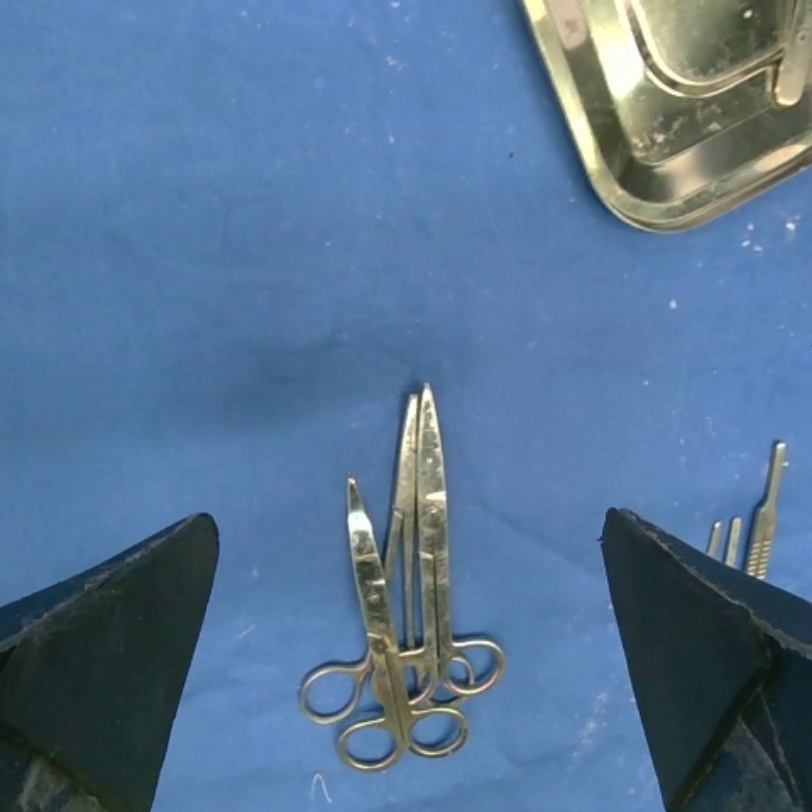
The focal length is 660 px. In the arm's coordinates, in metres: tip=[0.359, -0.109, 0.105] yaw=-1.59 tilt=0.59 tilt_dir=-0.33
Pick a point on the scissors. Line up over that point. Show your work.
Scissors: pixel (400, 718)
Spot straight below the gripper: (372, 418)
Gap right in the image: about 0.008 m
Gap up in the image: about -0.129 m
Image right, in the arm's axes = (cos(yaw), sin(yaw)) = (cos(-1.59), sin(-1.59)) = (-0.019, -1.000)
Image up, in the arm's axes = (-sin(yaw), cos(yaw)) = (1.000, -0.019)
Move = gap right * image right + gap up * image up = 0.008 * (-0.019, -1.000) + (-0.129) * (1.000, -0.019) = (-0.129, -0.006) m
Target = tip + move = (0.359, -0.109) + (-0.129, -0.006) = (0.230, -0.115) m
Length of the move = sqrt((-0.129)^2 + (-0.006)^2) = 0.129 m
Lined up to begin with (within 0.02 m)? 0.129 >= 0.02, so no
